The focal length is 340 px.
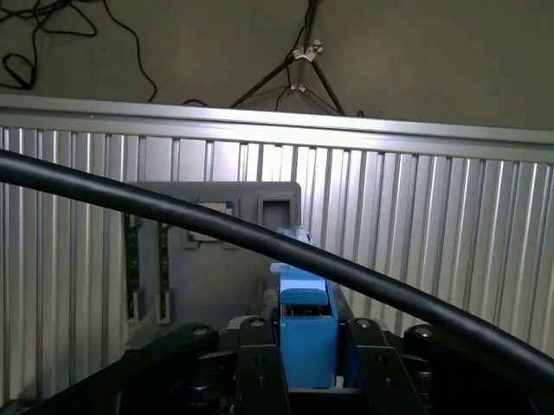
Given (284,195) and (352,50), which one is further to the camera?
(352,50)

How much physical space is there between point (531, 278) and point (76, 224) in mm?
547

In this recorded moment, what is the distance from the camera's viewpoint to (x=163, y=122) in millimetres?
389

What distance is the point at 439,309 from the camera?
89mm

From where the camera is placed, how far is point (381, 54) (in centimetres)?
122.5

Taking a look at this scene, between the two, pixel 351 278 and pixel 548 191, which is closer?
pixel 351 278

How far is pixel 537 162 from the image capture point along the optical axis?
0.40 metres

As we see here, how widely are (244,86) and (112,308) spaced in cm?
97.5

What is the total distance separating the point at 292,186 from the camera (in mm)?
390

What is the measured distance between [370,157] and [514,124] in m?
1.17

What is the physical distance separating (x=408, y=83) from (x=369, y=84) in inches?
5.62

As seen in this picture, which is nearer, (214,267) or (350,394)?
(350,394)

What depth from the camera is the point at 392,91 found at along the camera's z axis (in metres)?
1.23

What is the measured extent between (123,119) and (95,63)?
101.7 centimetres

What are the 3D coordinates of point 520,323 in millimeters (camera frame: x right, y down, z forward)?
(296, 136, 408)

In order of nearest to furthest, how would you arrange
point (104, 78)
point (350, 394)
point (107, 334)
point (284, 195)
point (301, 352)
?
1. point (350, 394)
2. point (301, 352)
3. point (284, 195)
4. point (107, 334)
5. point (104, 78)

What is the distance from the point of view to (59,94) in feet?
3.92

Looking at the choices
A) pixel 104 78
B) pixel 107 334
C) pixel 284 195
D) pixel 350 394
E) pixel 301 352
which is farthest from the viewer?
pixel 104 78

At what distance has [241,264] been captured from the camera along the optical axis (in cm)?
39.7

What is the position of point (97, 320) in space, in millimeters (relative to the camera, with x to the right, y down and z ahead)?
(-215, 131, 406)

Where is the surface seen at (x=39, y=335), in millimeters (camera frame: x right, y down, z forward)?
(-287, 150, 407)

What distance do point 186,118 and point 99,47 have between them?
106.7cm

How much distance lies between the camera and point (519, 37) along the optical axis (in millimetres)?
1230
